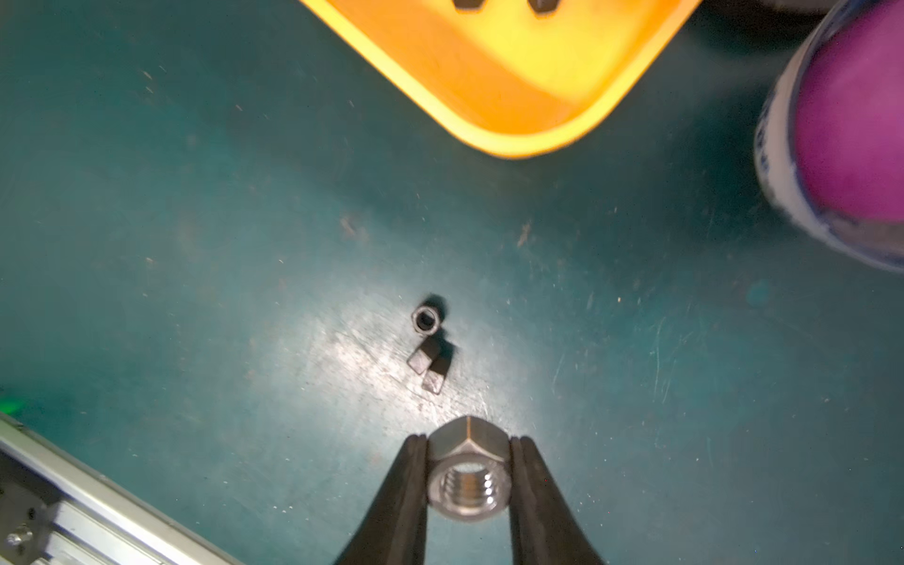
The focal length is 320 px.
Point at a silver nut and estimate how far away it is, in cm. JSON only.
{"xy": [469, 481], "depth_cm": 9.1}
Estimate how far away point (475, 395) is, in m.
0.210
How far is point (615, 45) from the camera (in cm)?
18.1
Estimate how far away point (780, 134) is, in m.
0.137
